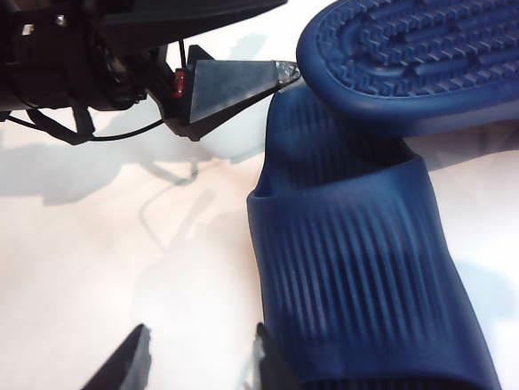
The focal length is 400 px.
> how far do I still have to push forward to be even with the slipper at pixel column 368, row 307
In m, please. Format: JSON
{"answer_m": 0.064}
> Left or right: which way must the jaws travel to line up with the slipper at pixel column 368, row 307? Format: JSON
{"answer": "right"}
